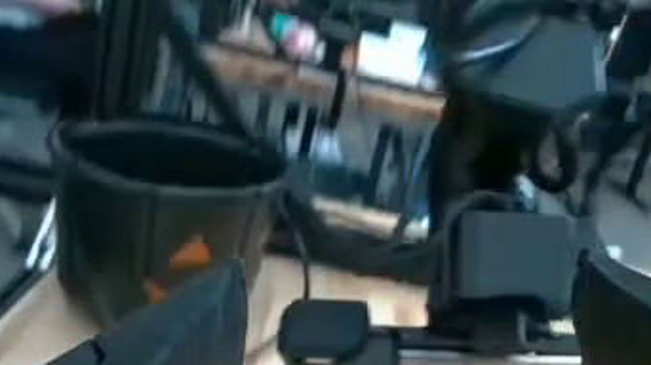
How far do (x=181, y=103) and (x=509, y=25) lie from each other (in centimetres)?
40.8

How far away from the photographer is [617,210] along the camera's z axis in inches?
152.19

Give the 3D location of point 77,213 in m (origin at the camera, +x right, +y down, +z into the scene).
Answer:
(-0.161, 0.020, 0.412)

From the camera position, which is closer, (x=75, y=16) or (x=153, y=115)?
(x=153, y=115)

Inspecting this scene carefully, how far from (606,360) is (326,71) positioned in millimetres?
1557

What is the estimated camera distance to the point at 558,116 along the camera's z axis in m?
0.239

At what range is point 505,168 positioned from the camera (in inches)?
10.75

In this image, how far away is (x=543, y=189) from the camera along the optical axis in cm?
27.1

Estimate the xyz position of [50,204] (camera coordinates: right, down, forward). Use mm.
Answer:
(-269, 21, 623)

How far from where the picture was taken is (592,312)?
0.337 feet

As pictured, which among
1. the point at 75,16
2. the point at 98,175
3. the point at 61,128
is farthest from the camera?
the point at 75,16

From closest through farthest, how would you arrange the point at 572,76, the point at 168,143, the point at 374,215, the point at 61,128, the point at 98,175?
the point at 572,76 < the point at 98,175 < the point at 61,128 < the point at 168,143 < the point at 374,215

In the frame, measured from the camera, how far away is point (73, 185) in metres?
0.404

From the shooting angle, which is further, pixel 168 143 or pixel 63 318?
pixel 168 143

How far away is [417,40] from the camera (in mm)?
1825

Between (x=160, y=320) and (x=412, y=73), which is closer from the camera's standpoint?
(x=160, y=320)

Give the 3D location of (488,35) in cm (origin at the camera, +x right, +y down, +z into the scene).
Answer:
(6.6, -6.0, 24.5)

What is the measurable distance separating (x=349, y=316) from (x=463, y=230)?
70 mm

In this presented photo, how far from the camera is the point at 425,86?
1.687m

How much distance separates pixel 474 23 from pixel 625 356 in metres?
0.182

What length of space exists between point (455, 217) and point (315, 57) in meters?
1.481

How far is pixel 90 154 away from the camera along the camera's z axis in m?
0.487

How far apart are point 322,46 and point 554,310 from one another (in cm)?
152.9
